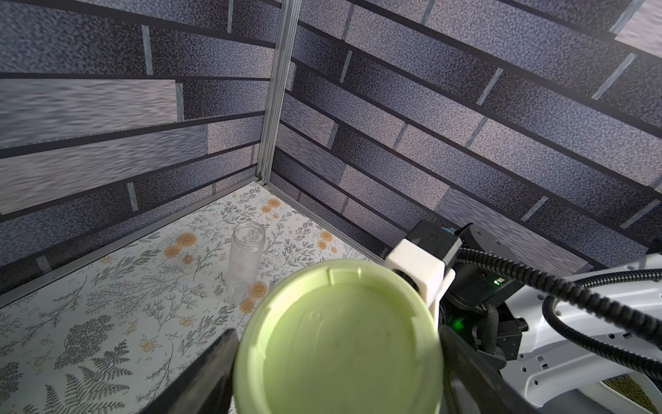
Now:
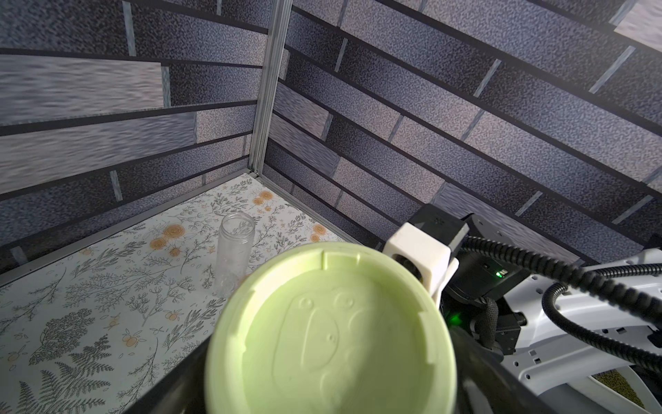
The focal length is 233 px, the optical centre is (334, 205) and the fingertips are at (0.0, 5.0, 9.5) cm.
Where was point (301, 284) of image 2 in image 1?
[311, 299]
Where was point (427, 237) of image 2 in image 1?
[422, 252]
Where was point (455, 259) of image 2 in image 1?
[451, 271]
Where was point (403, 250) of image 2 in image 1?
[401, 265]
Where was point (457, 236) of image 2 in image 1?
[450, 250]
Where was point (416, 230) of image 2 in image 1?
[412, 246]
